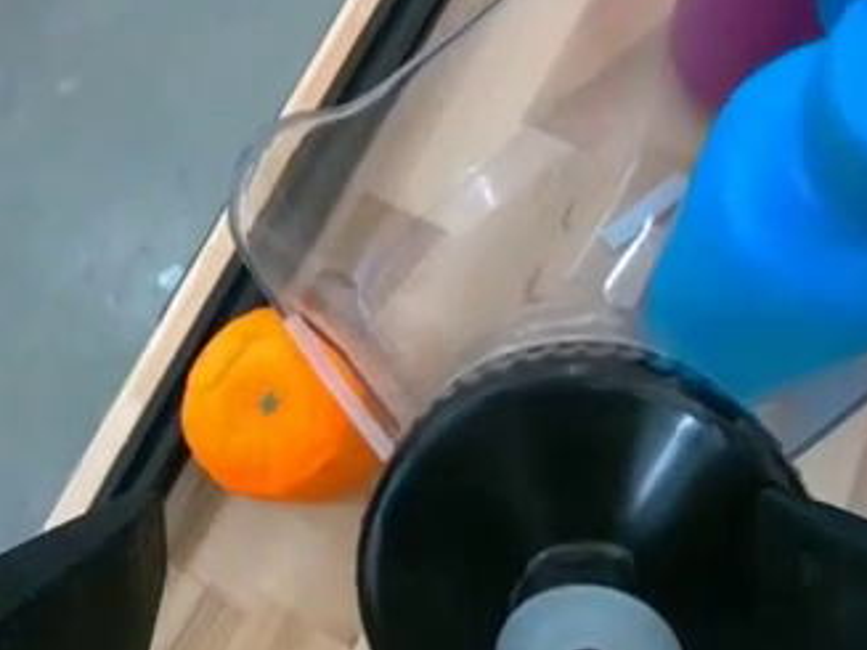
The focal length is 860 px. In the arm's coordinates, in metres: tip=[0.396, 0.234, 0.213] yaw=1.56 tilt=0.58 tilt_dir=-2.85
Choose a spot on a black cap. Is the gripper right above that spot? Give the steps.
Black cap: at (584, 595)
Going straight down, the gripper lands at: (475, 524)
Offset right in the image ~ 0.014 m
Offset up in the image ~ -0.009 m
Image right, in the arm's axes = (cos(yaw), sin(yaw)) = (cos(1.56), sin(1.56)) = (0.011, 1.000)
Image up, in the arm's axes = (-sin(yaw), cos(yaw)) = (-1.000, 0.011)
Move = offset right * image right + offset up * image up = 0.014 * (0.011, 1.000) + (-0.009) * (-1.000, 0.011) = (0.009, 0.014) m
New position = tip + move = (0.396, 0.234) + (0.009, 0.014) = (0.405, 0.248) m
Length of the move = sqrt(0.009**2 + 0.014**2) = 0.017 m
Lined up (within 0.02 m)? 0.017 < 0.02, so yes
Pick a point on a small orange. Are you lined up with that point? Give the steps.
Small orange: at (269, 407)
Going straight down, the gripper lands at: (475, 524)
Offset right in the image ~ -0.084 m
Offset up in the image ~ 0.044 m
Image right, in the arm's axes = (cos(yaw), sin(yaw)) = (cos(1.56), sin(1.56)) = (0.011, 1.000)
Image up, in the arm's axes = (-sin(yaw), cos(yaw)) = (-1.000, 0.011)
Move = offset right * image right + offset up * image up = -0.084 * (0.011, 1.000) + 0.044 * (-1.000, 0.011) = (-0.045, -0.084) m
New position = tip + move = (0.396, 0.234) + (-0.045, -0.084) = (0.351, 0.150) m
Length of the move = sqrt((-0.045)**2 + (-0.084)**2) = 0.095 m
Lined up (within 0.02 m)? 0.095 >= 0.02, so no
